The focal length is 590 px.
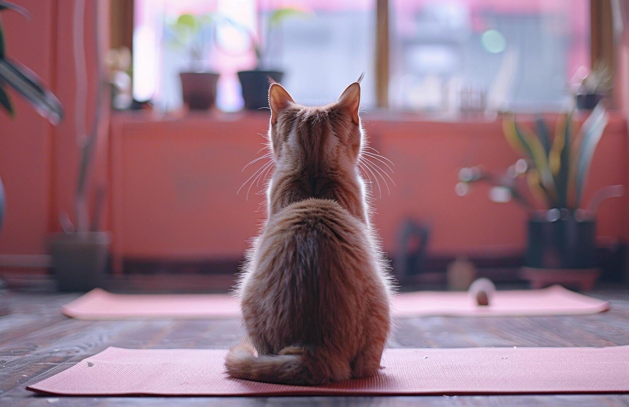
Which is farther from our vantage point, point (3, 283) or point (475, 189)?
point (475, 189)

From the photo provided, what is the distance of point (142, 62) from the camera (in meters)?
3.51

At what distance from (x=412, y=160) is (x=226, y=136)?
40.7 inches

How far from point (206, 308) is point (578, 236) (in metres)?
1.72

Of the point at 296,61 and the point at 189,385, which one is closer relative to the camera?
the point at 189,385

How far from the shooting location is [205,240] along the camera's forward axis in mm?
3236

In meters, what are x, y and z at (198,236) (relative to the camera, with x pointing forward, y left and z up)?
(3.23, 0.64, -0.18)

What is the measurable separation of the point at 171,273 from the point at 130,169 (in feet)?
2.01

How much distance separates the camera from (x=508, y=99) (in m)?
3.53

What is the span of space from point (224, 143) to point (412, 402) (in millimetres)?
2402

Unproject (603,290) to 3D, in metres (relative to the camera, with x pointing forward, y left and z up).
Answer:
(2.71, -1.33, -0.40)

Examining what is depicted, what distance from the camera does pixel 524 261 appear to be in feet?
10.6

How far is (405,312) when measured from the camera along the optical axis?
2.12 m

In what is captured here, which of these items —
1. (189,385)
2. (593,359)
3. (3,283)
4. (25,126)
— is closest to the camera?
(189,385)

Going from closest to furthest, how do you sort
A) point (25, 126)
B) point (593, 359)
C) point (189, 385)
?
point (189, 385), point (593, 359), point (25, 126)

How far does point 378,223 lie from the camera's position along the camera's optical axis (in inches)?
127

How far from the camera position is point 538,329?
177 centimetres

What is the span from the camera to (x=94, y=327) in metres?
1.82

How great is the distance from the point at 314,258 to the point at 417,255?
211cm

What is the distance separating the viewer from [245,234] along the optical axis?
3.24m

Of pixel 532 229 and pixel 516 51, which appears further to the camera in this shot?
pixel 516 51

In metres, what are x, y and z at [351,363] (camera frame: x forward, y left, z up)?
(1.14, -0.07, -0.31)

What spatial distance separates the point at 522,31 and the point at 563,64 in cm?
32
